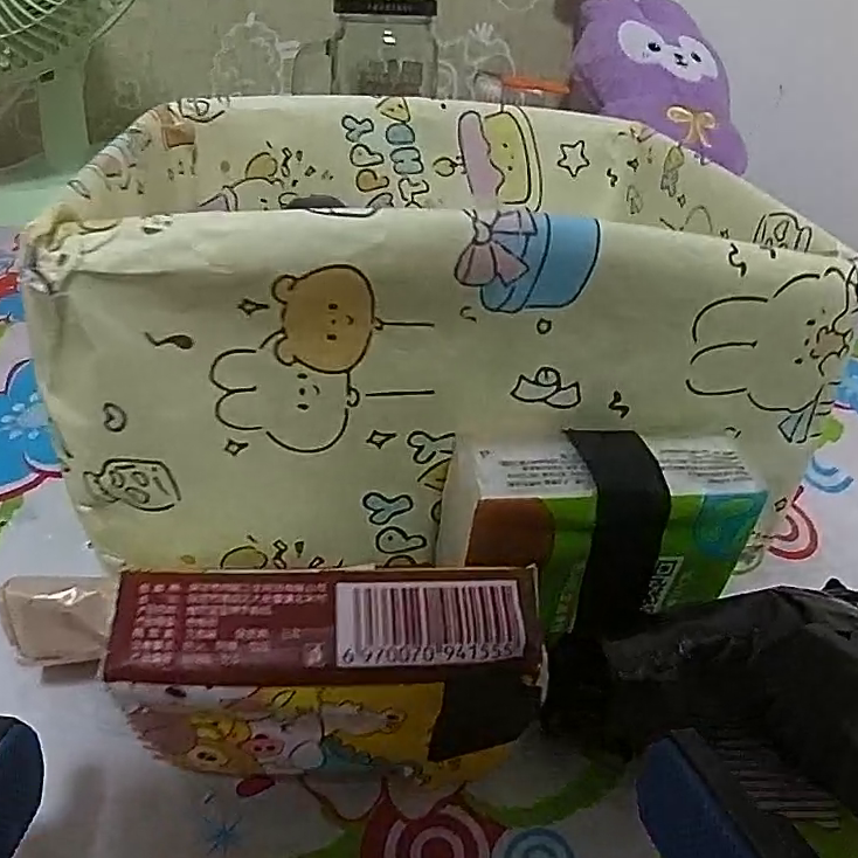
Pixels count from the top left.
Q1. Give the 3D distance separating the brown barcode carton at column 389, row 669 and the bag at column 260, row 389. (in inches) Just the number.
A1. 2.6

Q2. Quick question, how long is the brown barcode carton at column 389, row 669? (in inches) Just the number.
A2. 2.8

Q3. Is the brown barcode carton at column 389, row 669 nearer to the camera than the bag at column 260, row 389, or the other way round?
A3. brown barcode carton

